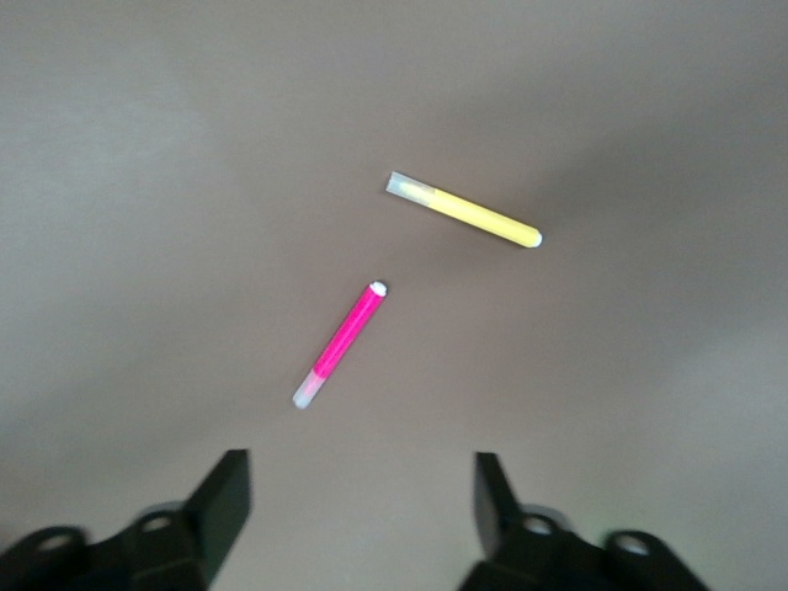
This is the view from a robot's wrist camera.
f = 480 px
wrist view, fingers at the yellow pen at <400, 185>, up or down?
up
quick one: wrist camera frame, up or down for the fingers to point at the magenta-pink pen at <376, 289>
up
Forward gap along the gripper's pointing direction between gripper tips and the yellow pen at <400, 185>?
21.1cm
